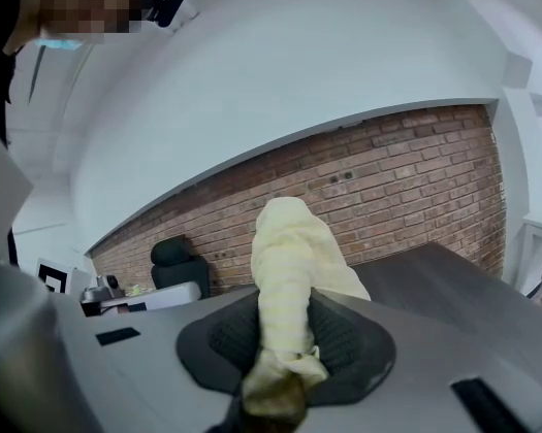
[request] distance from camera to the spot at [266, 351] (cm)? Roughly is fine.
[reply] 9cm
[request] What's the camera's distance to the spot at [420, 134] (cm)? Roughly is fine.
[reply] 49cm
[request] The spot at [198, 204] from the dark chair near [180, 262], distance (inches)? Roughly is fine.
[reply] 15in
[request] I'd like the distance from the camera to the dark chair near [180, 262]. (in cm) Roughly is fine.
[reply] 93cm
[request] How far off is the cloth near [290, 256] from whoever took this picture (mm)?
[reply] 105mm
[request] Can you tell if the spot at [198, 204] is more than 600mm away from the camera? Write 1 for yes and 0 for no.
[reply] 1
